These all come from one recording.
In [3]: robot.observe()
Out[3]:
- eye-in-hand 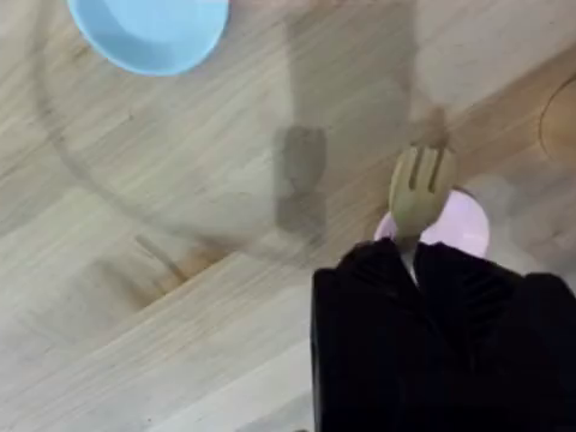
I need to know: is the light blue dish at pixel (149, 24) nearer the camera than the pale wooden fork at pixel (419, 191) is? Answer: no
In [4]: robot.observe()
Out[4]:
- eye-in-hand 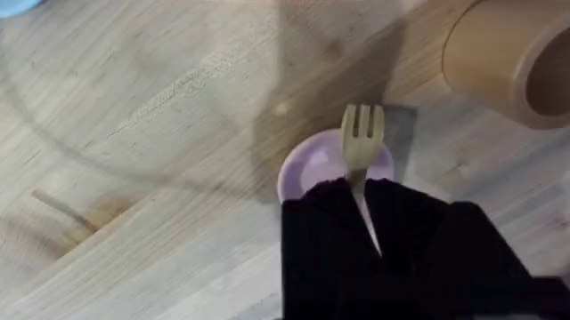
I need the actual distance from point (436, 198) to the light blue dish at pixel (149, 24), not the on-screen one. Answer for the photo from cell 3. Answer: That's roughly 172 mm.
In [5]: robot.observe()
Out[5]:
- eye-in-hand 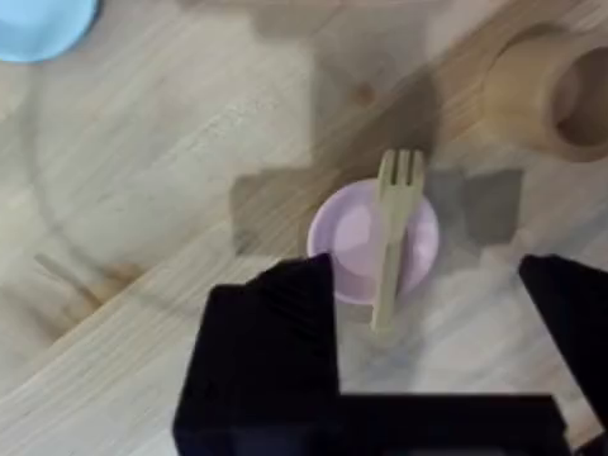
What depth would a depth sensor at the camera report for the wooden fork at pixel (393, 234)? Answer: It's 270 mm away.
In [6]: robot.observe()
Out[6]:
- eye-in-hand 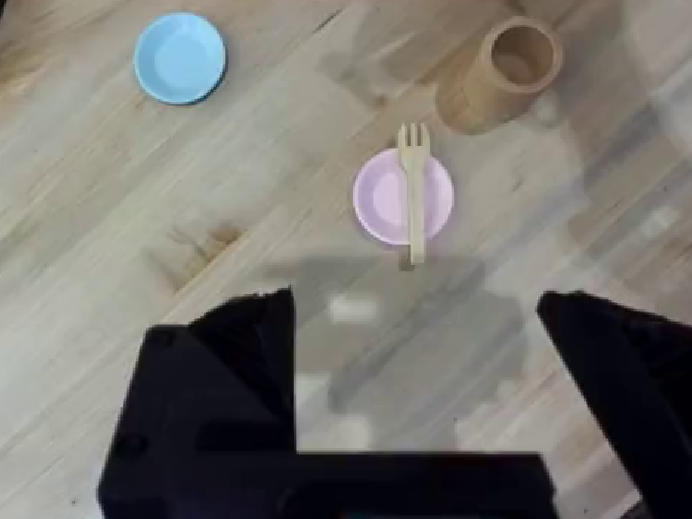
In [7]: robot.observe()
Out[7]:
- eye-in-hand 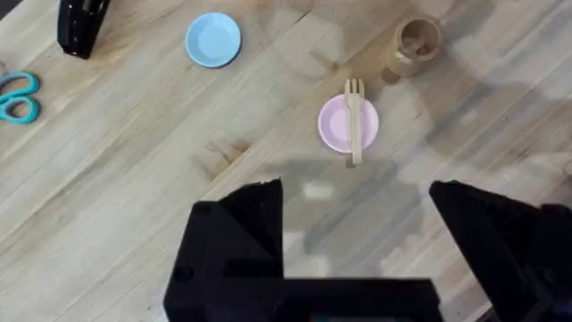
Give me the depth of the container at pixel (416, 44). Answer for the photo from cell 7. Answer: Approximately 434 mm.
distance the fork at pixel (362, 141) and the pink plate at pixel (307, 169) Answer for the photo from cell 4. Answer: It comes to 43 mm.
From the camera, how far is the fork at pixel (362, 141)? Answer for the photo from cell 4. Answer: Roughly 191 mm.
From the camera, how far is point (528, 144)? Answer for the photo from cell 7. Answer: I'd estimate 423 mm.
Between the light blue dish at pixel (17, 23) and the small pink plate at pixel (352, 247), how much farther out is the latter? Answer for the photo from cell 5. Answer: The small pink plate at pixel (352, 247) is farther by 56 mm.
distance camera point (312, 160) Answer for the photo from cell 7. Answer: It's roughly 442 mm from the lens.
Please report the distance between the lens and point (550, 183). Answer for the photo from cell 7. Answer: Somewhere near 417 mm.
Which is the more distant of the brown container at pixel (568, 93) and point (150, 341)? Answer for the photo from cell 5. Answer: That's point (150, 341).
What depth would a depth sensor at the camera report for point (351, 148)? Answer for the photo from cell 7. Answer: I'd say 430 mm.
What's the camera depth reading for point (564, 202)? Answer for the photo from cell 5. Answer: 285 mm.
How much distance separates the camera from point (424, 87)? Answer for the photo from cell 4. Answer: 204 mm or so.
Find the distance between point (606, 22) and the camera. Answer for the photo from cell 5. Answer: Maybe 249 mm.
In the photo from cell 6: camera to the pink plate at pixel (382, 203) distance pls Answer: 445 mm, roughly.
